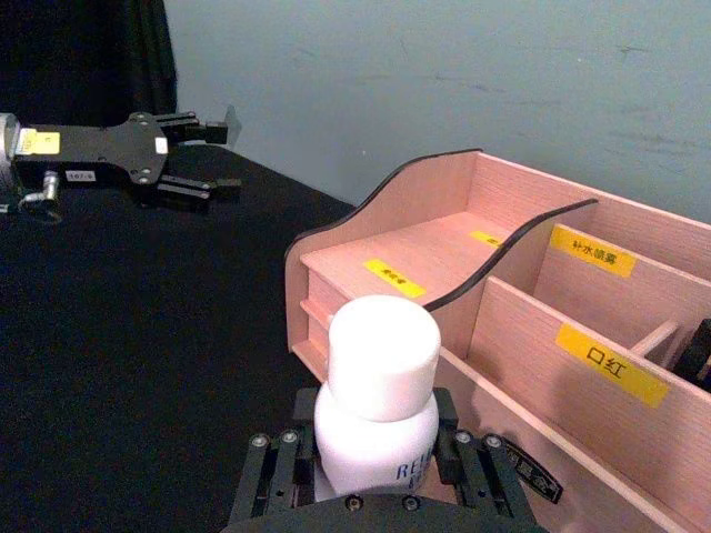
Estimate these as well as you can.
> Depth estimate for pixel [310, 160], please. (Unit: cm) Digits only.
65.8
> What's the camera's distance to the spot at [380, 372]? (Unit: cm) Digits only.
11.6
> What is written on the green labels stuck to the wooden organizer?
The labels on the organizer are yellow, not green, and one of them reads 口红.
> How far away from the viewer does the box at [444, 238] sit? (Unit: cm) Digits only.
34.2
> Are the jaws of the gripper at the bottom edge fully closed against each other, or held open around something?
Held open around something
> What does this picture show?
A black gripper holds a white bottle in front of a wooden organizer with yellow labels, with another robotic gripper over a black surface at the left.
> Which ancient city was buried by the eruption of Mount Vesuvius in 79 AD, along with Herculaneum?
Pompeii was buried by that eruption.
